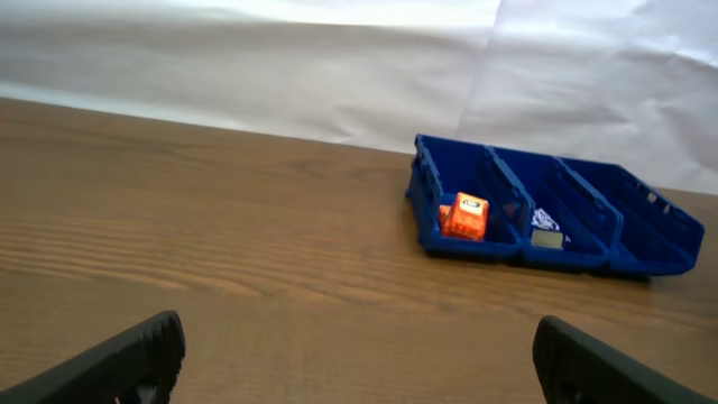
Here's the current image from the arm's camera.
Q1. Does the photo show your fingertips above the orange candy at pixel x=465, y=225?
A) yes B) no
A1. B

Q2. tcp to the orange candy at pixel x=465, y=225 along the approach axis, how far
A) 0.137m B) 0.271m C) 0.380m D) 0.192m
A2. B

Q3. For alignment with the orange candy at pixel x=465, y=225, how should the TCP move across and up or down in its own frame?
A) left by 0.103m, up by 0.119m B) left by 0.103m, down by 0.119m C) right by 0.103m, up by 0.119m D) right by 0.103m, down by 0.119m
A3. D

